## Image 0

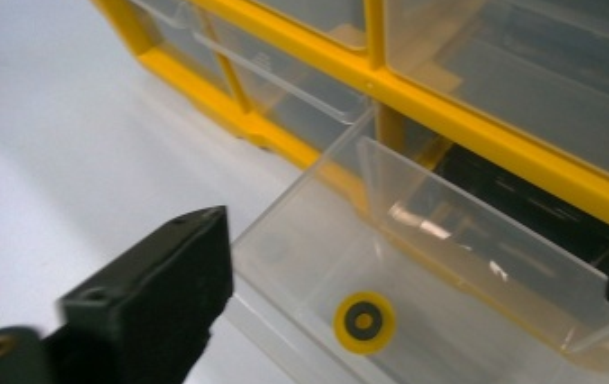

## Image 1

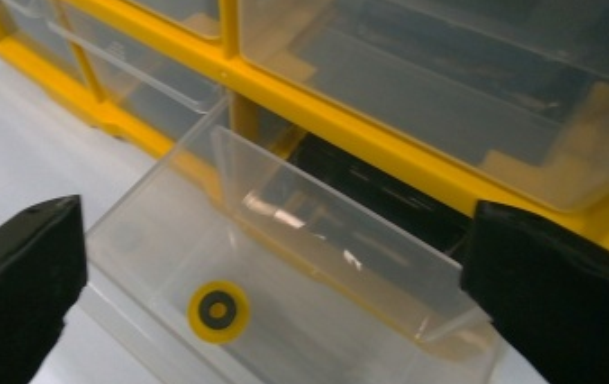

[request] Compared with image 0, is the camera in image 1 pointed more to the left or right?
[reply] Right
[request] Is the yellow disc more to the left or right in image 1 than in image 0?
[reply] Left
